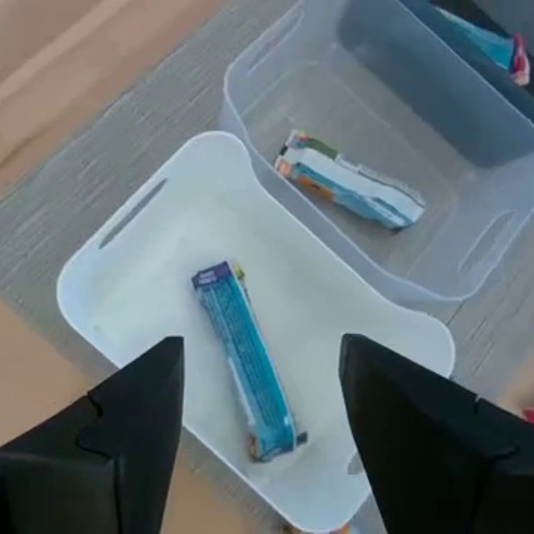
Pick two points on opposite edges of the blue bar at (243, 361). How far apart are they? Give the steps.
Actual size: about 13.2 cm
Edges: (204, 270), (283, 454)
Size in pixels = sqrt((283 - 204)^2 + (454 - 270)^2) = 200 px
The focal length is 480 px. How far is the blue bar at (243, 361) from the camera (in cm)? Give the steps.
Distance from the camera = focal length * actual size / size in pixels = 480 * 13.2 / 200 = 31.7 cm
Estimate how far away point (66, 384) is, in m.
0.313
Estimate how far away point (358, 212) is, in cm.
36.2
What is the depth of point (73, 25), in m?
0.361
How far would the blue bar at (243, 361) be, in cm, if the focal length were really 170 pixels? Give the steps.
Distance from the camera = focal length * actual size / size in pixels = 170 * 13.2 / 200 = 11.2 cm
